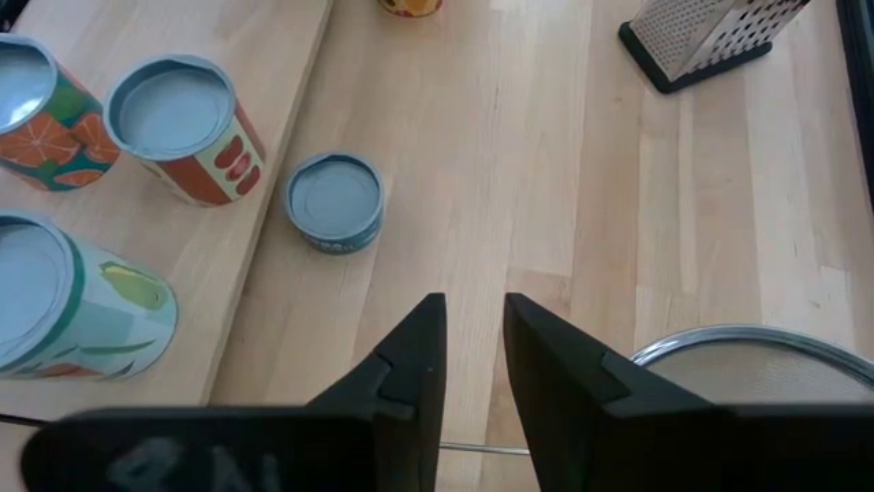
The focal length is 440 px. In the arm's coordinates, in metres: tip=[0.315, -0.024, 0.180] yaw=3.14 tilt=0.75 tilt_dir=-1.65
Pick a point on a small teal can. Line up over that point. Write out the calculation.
Small teal can: at (335, 190)
Spot straight below the gripper: (431, 386)
Error right in the image ≈ -0.068 m
Error up in the image ≈ 0.124 m
Image right, in the arm's axes = (cos(yaw), sin(yaw)) = (cos(3.14), sin(3.14)) = (-1.000, 0.002)
Image up, in the arm's axes = (-sin(yaw), cos(yaw)) = (-0.002, -1.000)
Move = error right × image right + error up × image up = -0.068 × (-1.000, 0.002) + 0.124 × (-0.002, -1.000) = (0.068, -0.124) m
Goal = tip + move = (0.315, -0.024) + (0.068, -0.124) = (0.383, -0.148) m
Length of the move = √(0.068² + (-0.124)²) = 0.141 m
Lined up already (within 0.02 m)? 0.141 ≥ 0.02, so no
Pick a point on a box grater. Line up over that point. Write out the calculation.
Box grater: at (690, 38)
Spot straight below the gripper: (431, 386)
Error right in the image ≈ 0.196 m
Error up in the image ≈ 0.253 m
Image right, in the arm's axes = (cos(yaw), sin(yaw)) = (cos(3.14), sin(3.14)) = (-1.000, 0.002)
Image up, in the arm's axes = (-sin(yaw), cos(yaw)) = (-0.002, -1.000)
Move = error right × image right + error up × image up = 0.196 × (-1.000, 0.002) + 0.253 × (-0.002, -1.000) = (-0.197, -0.253) m
Goal = tip + move = (0.315, -0.024) + (-0.197, -0.253) = (0.118, -0.277) m
Length of the move = √((-0.197)² + (-0.253)²) = 0.321 m
Lined up already (within 0.02 m)? 0.321 ≥ 0.02, so no
